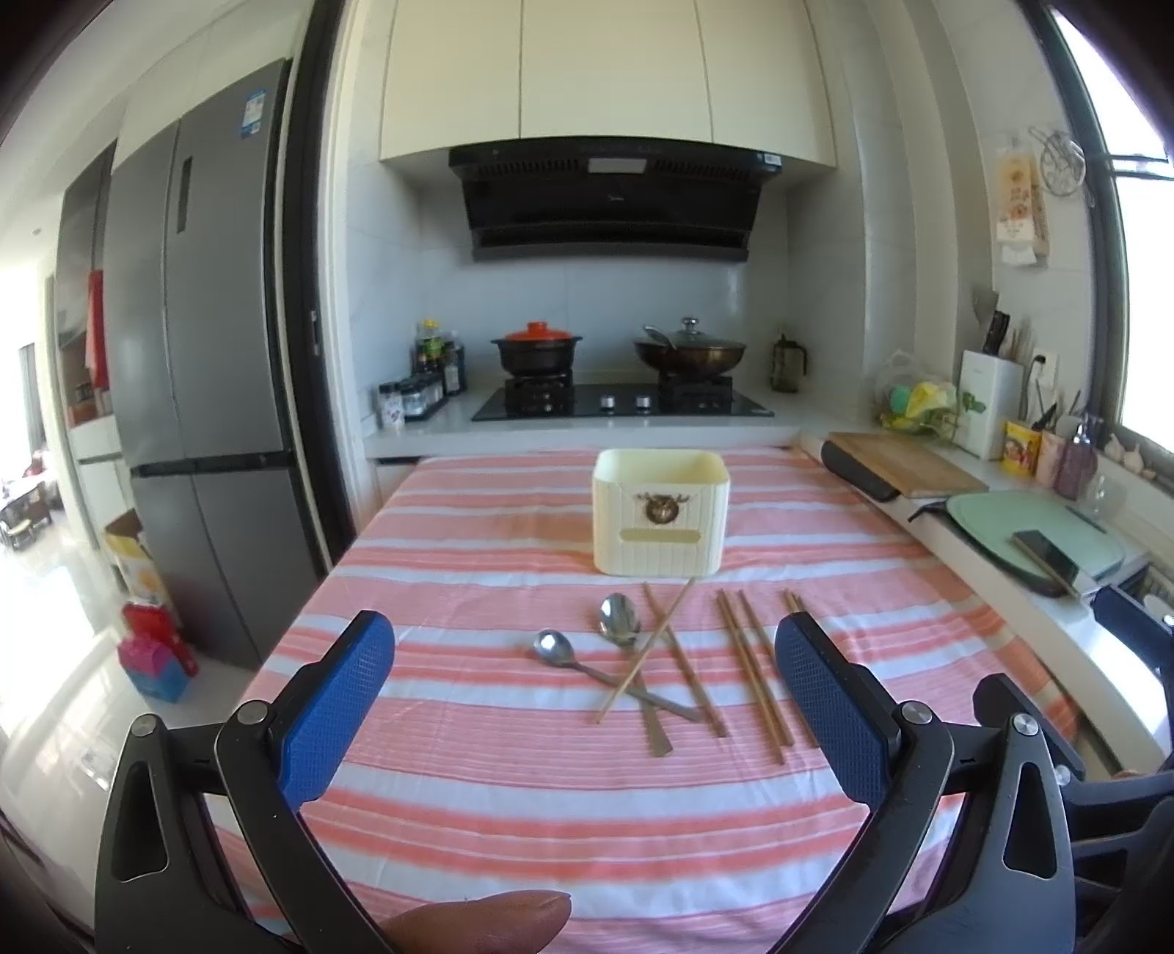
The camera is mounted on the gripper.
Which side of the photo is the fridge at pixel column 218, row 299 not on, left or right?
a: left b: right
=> b
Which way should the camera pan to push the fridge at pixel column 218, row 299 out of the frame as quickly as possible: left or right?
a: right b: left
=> a
